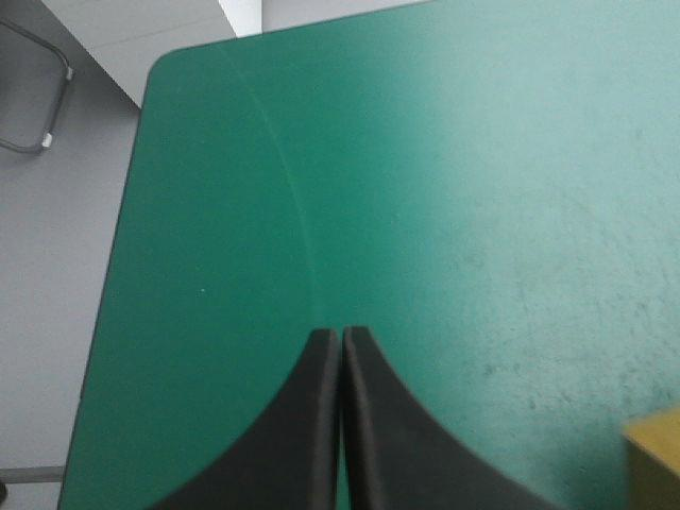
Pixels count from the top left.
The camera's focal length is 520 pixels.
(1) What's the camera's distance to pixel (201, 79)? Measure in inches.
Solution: Estimated at 20.8 in.
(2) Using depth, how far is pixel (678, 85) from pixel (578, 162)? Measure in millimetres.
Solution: Around 102 mm, point to point.
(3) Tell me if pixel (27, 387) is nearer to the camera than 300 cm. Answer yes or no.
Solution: yes
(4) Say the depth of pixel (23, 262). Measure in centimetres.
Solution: About 169.8 cm.
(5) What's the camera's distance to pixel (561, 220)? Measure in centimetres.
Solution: 38.7 cm from the camera.
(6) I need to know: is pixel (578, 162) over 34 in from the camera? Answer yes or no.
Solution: no
